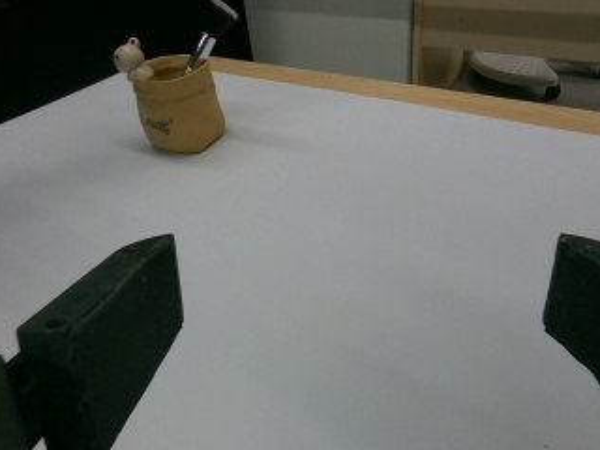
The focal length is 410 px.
To move the tan cup away from the middle of the image, do I slide it right or left? left
After exchanging the two side halves of this picture, would the right half contain the tan cup? yes
